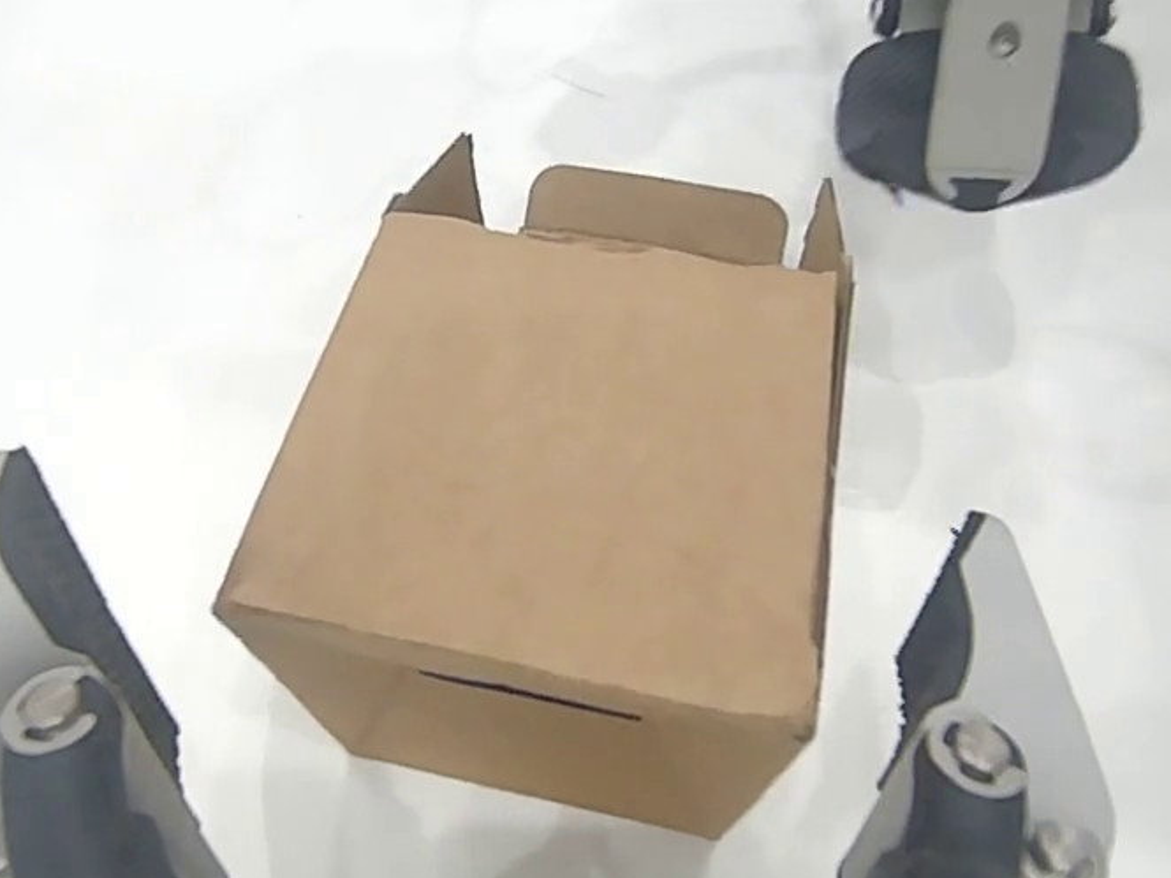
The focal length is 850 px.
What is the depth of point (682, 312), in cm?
13.5
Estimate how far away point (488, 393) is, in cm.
12.9
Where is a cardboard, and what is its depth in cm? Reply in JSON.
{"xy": [536, 551], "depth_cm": 11.7}
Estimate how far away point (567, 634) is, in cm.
11.1
